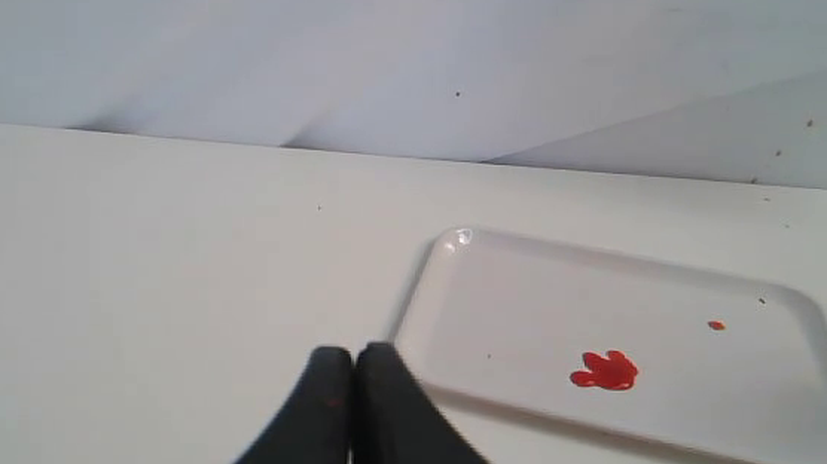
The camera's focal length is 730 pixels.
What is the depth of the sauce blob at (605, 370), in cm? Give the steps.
Real span ≈ 3.2 cm
Opposite edges: (582, 370), (637, 370)
Span in pixels = 637 - 582 = 55 px
Distance from the camera = focal length · real span / span in pixels = 730 · 3.2 / 55 = 42.5 cm
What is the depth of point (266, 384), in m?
0.404
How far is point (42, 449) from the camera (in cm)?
35.9
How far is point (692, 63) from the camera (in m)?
0.576
